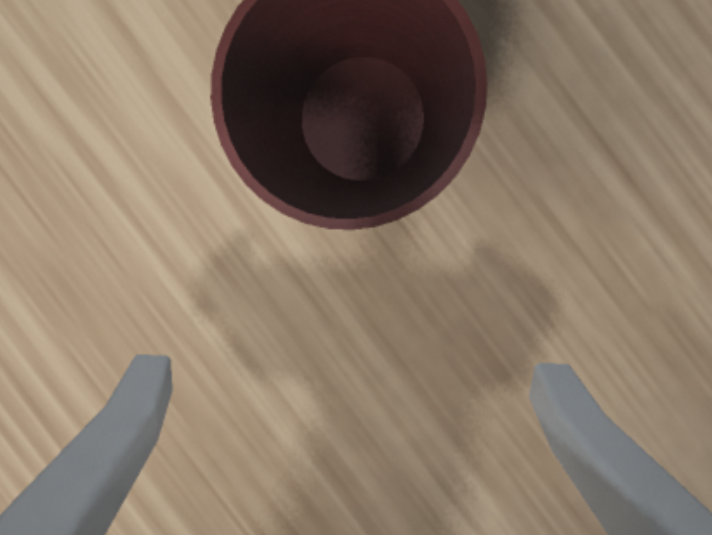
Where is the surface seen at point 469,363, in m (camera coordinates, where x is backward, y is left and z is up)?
(-0.297, -0.045, -0.038)

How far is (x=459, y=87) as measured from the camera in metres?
0.219

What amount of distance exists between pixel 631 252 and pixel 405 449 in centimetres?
11.6

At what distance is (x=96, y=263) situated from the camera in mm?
301

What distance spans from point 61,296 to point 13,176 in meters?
0.053

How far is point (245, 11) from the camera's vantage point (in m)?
0.201

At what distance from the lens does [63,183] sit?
0.299 metres

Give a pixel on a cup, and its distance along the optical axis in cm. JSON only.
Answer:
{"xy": [348, 89], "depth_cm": 28.4}

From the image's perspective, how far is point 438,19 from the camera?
211mm

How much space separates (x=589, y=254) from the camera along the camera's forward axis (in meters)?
0.289

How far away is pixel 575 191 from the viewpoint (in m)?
0.287

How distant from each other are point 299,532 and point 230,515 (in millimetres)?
30

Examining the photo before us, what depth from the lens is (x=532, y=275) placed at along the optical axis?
0.956ft

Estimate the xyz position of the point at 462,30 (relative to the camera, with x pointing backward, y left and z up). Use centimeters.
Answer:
(-19.8, -2.8, 6.3)
